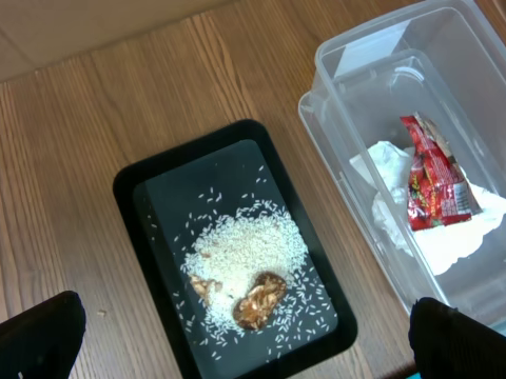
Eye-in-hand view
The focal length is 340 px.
Q1. How wide is the brown food scrap seen at 253,310, for grasping purposes?
A1. 3.3 cm.

Q2. Can you measure the red wrapper seen at 441,201 to the brown food scrap seen at 253,310?
A2. 23.3 cm.

Q3. Tell me the actual length of the brown food scrap seen at 253,310.
A3. 6.9 cm.

